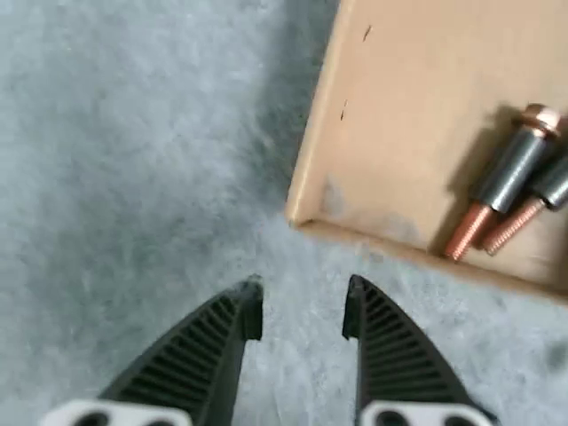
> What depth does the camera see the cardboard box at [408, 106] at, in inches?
About 7.4 in from the camera.
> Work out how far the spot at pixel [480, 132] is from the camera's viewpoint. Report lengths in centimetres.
18.2 cm or so.
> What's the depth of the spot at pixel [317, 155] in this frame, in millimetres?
Its depth is about 156 mm.
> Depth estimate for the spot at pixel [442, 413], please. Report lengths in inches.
Close to 3.0 in.
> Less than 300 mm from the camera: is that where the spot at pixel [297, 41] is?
Yes
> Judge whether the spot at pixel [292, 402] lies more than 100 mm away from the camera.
Yes
